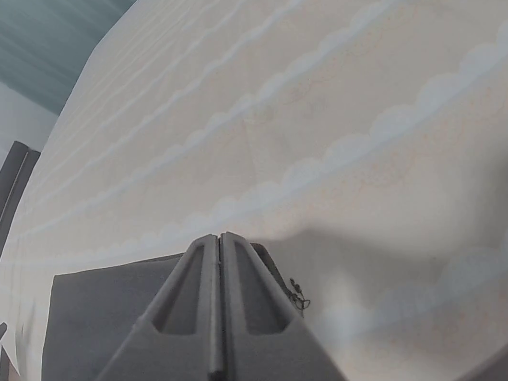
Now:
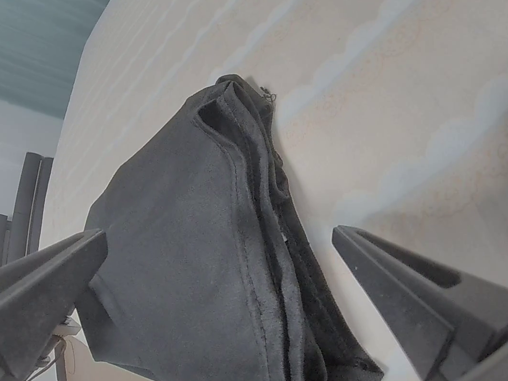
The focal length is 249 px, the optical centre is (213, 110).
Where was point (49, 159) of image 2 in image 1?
[34, 154]
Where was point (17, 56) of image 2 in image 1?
[24, 43]
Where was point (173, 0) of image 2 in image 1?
[190, 47]
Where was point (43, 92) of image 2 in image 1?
[43, 84]
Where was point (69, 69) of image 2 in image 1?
[74, 67]
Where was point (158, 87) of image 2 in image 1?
[148, 167]
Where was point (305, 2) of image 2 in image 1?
[393, 159]
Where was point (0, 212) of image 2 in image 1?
out of view
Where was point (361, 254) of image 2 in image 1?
on the gripper
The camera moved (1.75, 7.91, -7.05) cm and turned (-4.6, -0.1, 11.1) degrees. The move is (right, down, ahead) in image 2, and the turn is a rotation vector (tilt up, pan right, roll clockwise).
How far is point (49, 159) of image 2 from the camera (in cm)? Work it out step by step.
In image 1: (34, 154)
Lens distortion: too large to triangulate
Depth by eye ≈ 214.3 cm
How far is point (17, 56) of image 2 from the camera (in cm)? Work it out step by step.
In image 1: (24, 43)
Lens distortion: too large to triangulate
Depth by eye ≈ 172.1 cm
